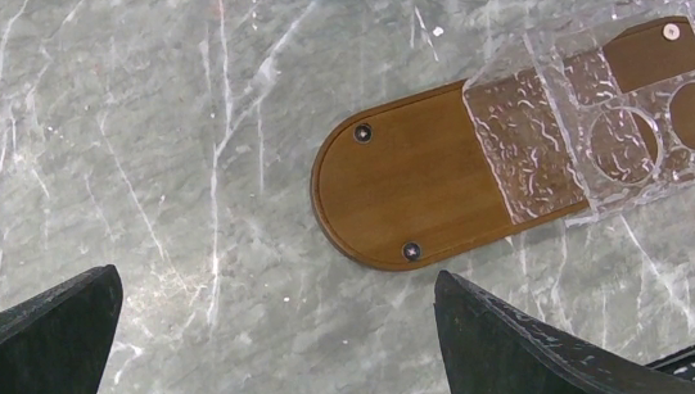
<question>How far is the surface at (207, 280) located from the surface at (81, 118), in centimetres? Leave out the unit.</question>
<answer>13.0</answer>
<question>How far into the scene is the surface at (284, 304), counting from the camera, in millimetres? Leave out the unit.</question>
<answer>337</answer>
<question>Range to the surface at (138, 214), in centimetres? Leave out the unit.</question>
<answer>33.2</answer>
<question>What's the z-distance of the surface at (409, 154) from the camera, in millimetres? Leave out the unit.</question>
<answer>341</answer>
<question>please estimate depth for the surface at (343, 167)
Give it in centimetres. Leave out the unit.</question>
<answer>33.2</answer>
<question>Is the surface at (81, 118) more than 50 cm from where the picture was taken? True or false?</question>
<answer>False</answer>
